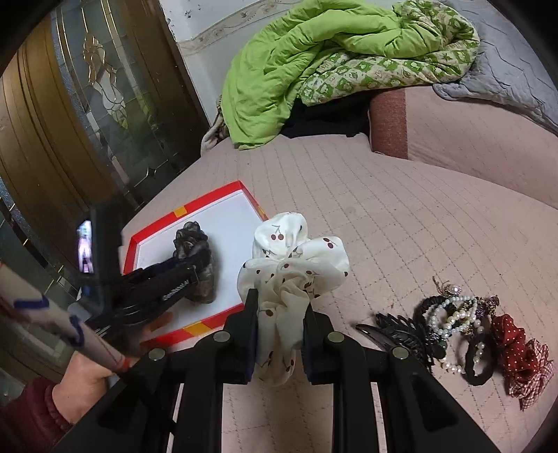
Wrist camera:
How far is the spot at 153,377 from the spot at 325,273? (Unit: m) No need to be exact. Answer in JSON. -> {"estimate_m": 0.10}
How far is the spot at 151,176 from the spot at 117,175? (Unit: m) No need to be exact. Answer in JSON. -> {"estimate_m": 0.18}
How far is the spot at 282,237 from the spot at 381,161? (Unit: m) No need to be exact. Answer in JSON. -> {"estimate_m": 0.40}
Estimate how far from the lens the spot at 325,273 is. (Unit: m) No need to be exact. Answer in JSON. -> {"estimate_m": 0.12}
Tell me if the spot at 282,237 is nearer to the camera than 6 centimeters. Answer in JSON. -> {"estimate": false}
